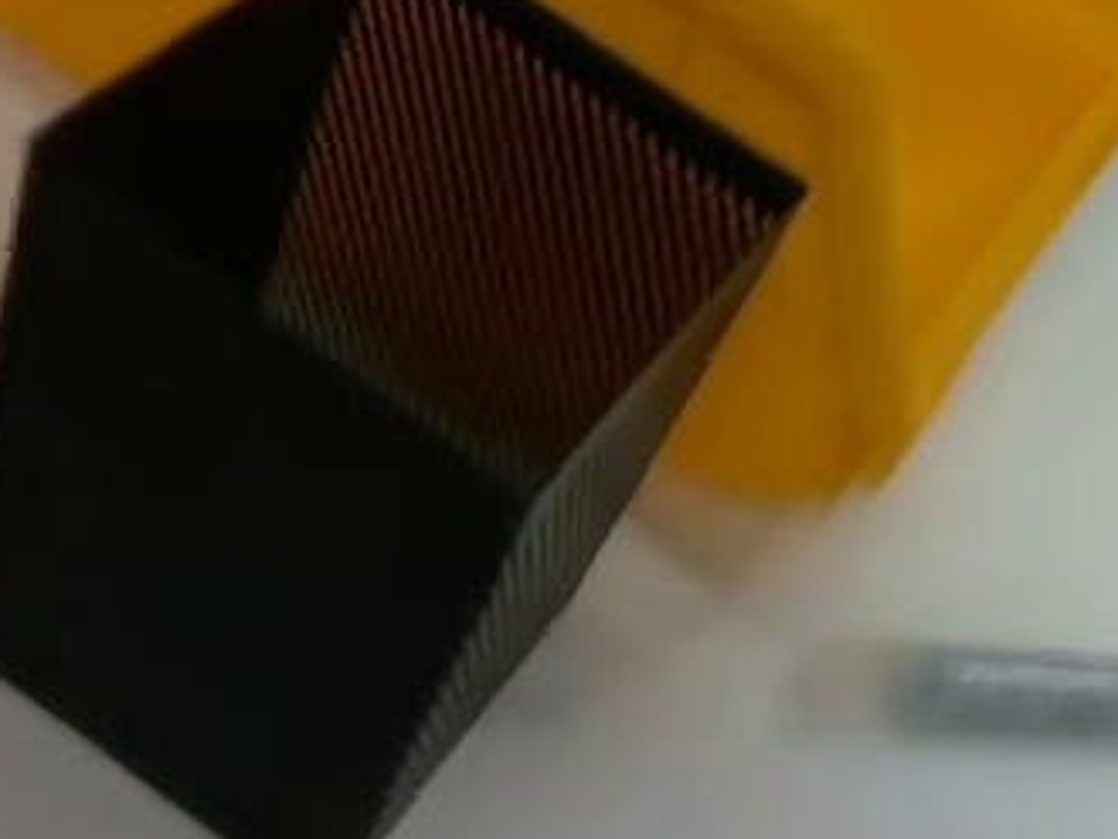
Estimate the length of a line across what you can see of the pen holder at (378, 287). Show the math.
Physical span: about 12.7 cm
Edge pixels: (62, 717), (546, 15)
Span in the image = sqrt((546 - 62)^2 + (717 - 15)^2) = 853 px
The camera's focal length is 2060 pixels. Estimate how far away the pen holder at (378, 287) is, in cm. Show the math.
Distance = focal length * physical span / span in the image = 2060 * 12.7 / 853 = 30.7 cm
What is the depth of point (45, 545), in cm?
28.7
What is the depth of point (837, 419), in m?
0.34
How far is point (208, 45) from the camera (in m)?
0.27
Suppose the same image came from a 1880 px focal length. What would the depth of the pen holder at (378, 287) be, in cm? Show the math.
Distance = focal length * physical span / span in the image = 1880 * 12.7 / 853 = 28.0 cm
